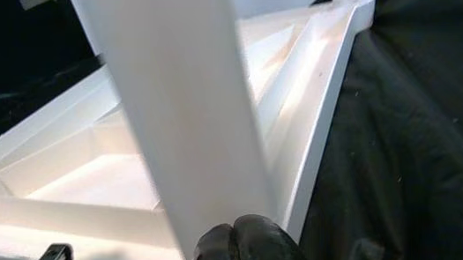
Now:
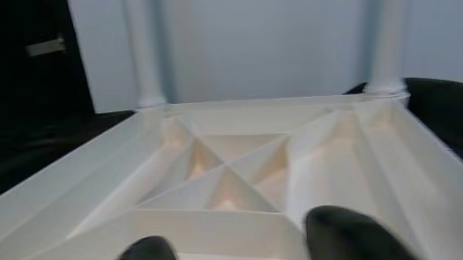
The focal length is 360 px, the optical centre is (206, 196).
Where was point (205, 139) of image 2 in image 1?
hidden
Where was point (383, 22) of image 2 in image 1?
out of view
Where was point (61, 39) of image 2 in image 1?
out of view
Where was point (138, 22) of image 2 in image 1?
out of view
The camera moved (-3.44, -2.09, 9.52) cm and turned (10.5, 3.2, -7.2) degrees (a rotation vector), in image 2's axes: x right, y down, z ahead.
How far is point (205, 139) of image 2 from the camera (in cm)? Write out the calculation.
Match in image 1: hidden, so can't triangulate
Depth by eye ≈ 40.1 cm
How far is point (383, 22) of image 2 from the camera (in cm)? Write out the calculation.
Match in image 1: out of view, so can't triangulate
Depth by eye ≈ 44.5 cm
